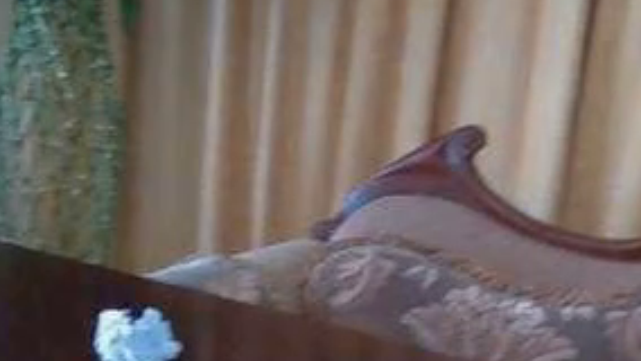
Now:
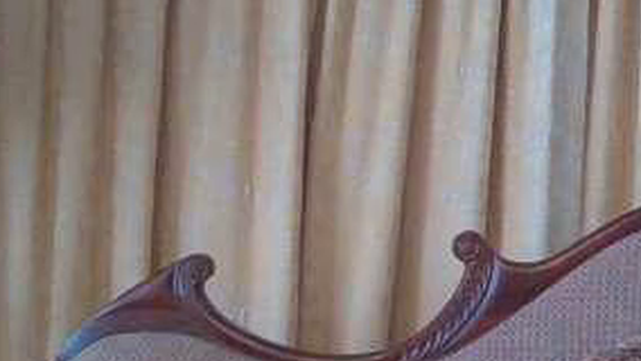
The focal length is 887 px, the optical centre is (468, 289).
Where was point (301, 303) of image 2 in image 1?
[568, 182]
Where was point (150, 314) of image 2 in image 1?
[424, 179]
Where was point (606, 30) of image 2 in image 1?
out of view
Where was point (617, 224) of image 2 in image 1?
out of view
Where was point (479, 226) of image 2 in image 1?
out of view
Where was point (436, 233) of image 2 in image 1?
out of view
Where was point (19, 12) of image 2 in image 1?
out of view
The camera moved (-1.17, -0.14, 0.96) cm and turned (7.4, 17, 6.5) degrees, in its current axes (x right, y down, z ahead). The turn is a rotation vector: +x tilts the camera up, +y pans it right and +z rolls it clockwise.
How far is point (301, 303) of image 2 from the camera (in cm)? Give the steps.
In image 1: (568, 182)
Lens distortion: small
Corrected for the turn = (568, 182) rotated by (-7.4, -17, -6.5) degrees = (297, 302)
Parallax in x = 297 − 301 = -4 px, too small to triangulate
Estimated depth ≈ 231.8 cm
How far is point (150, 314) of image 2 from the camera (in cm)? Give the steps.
In image 1: (424, 179)
Lens distortion: small
Corrected for the turn = (424, 179) rotated by (-7.4, -17, -6.5) degrees = (143, 313)
Parallax in x = 143 − 150 = -7 px, too small to triangulate
Estimated depth ≈ 179.6 cm
